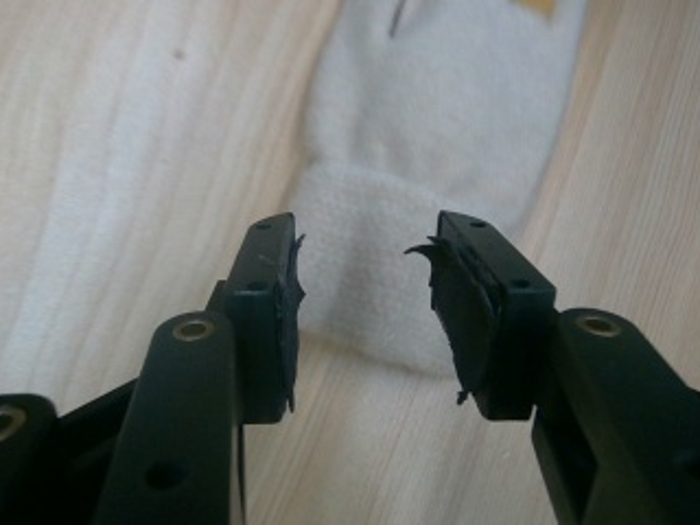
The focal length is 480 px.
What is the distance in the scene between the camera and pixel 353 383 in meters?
0.160

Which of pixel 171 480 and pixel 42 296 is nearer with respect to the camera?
pixel 171 480

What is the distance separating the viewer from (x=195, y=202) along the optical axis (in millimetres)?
161

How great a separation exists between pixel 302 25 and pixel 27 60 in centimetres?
9.8

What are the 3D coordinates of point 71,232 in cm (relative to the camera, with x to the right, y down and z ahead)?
(-9.2, -1.0, 15.3)

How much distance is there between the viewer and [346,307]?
0.143 metres

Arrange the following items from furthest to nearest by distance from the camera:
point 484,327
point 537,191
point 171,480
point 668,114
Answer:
point 668,114
point 537,191
point 484,327
point 171,480

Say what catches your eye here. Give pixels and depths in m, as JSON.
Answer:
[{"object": "cuff", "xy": [368, 272], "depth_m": 0.144}]

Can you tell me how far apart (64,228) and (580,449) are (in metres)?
0.157

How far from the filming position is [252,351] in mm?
80

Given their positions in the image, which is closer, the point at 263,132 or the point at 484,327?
the point at 484,327

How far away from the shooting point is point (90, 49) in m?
0.165

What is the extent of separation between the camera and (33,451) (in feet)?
0.175

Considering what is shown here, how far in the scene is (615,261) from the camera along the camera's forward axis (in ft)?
0.601

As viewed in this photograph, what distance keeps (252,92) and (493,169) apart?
8.9 cm

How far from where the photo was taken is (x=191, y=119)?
166 millimetres

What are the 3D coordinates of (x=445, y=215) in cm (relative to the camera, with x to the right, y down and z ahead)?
(2.2, -1.1, 11.2)

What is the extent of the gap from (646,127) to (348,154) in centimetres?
13.0
